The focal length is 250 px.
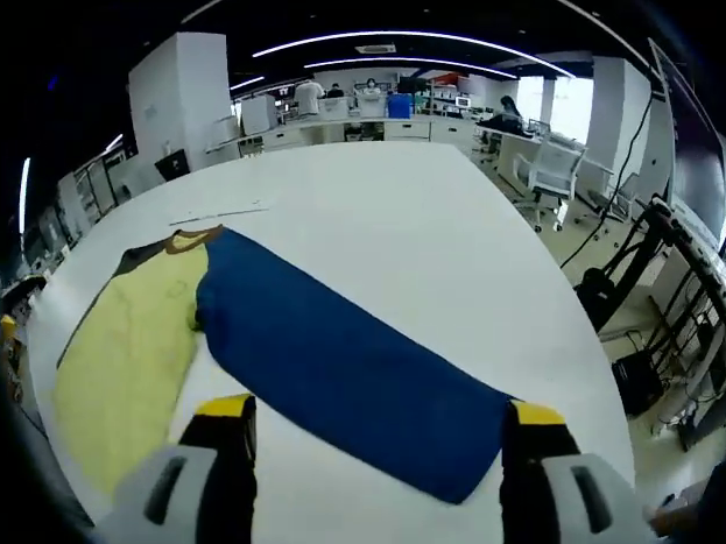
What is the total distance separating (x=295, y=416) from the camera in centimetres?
13.8

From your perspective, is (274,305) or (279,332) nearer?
(279,332)

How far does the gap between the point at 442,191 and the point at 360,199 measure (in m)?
0.15

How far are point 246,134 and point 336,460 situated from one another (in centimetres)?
270.5

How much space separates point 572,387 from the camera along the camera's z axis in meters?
0.12

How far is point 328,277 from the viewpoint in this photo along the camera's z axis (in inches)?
9.83

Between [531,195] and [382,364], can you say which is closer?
[382,364]

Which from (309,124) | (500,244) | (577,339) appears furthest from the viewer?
(309,124)

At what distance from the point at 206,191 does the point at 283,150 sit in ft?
1.23

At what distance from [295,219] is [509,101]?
3.37 metres

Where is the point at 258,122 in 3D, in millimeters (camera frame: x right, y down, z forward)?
(-1028, -1461, 1906)

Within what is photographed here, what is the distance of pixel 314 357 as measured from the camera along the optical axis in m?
0.17

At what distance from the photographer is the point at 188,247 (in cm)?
32.5

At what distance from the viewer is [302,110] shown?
3589mm

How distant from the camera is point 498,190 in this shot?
427 mm

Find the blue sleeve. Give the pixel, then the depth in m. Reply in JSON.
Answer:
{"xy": [339, 364], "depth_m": 0.165}

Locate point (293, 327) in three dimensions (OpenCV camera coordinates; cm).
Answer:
(-5.8, 4.5, 19.3)

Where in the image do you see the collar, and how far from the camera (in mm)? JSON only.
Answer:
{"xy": [190, 238], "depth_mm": 352}

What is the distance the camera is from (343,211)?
0.37 meters
